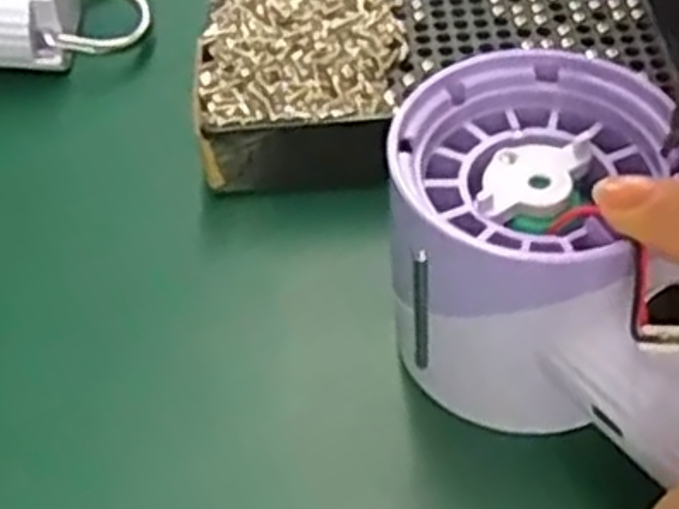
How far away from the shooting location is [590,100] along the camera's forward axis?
230 mm

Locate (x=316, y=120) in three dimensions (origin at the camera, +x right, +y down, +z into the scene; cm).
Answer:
(-0.5, -3.5, 27.6)

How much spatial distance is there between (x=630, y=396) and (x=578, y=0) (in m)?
0.161

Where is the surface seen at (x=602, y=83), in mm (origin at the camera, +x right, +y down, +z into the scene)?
(58, -38, 228)

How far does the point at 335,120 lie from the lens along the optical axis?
0.277m

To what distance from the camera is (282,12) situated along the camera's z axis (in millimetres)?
298

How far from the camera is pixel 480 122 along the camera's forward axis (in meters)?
0.233

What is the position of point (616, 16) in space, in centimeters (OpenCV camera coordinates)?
(8.3, -7.1, 31.0)

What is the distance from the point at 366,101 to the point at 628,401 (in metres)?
0.121

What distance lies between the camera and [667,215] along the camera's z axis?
0.185m

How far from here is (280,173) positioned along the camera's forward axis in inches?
11.20

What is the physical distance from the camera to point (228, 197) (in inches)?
11.38

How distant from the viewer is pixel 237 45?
28.9 centimetres

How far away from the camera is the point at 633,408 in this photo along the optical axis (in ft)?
0.636
